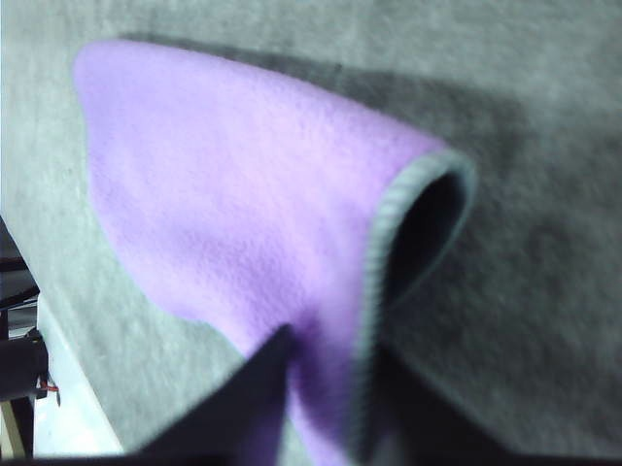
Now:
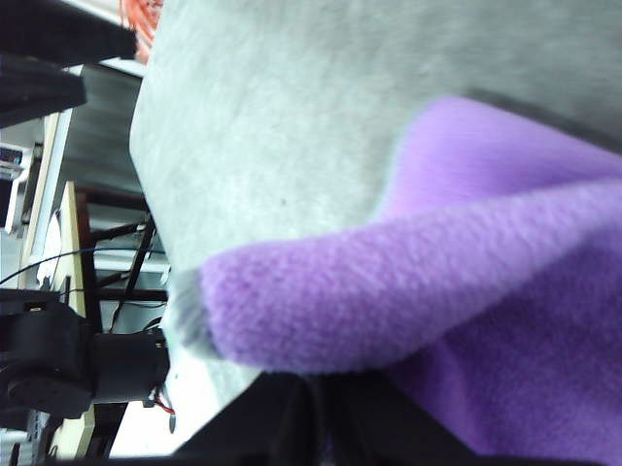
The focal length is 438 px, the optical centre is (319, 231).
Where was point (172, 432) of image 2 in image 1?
[59, 406]
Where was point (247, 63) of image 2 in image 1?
[34, 77]
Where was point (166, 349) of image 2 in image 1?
[43, 343]
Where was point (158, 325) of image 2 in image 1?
[35, 328]
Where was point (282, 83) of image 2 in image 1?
[51, 81]
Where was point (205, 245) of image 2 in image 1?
[44, 239]
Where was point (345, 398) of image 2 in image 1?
on the gripper
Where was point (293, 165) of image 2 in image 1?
[68, 140]
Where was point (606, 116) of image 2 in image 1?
[156, 23]
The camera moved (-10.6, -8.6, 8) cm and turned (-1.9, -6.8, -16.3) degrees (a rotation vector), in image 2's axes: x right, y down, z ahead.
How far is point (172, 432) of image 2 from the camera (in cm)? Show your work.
Same point in image 1: (59, 406)
Lens distortion: small
With the camera's turn undone = (59, 406) rotated by (1.9, 6.8, 16.3) degrees = (94, 312)
Parallax in y = 312 - 432 = -120 px
Pixels from centre = 312 - 231 = 81 px
Depth = (focal length * move down - pixels from centre * move ahead) / parallax = (438 * (-8.6) - 81 * 8) / (-120) = (-3766.8 - 648) / (-120) = -4414.8 / (-120) = 36.8 cm
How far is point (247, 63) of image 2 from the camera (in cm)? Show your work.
Same point in image 1: (34, 77)
Lens distortion: small
With the camera's turn undone = (34, 77) rotated by (1.9, 6.8, 16.3) degrees = (151, 7)
Parallax in x = 151 - 247 = -96 px
Pixels from centre = 151 - 319 = -168 px
Depth = (focal length * move right - pixels from centre * move ahead) / parallax = (438 * (-10.6) - (-168) * 8) / (-96) = (-4642.8 - (-1344)) / (-96) = -3298.8 / (-96) = 34.4 cm
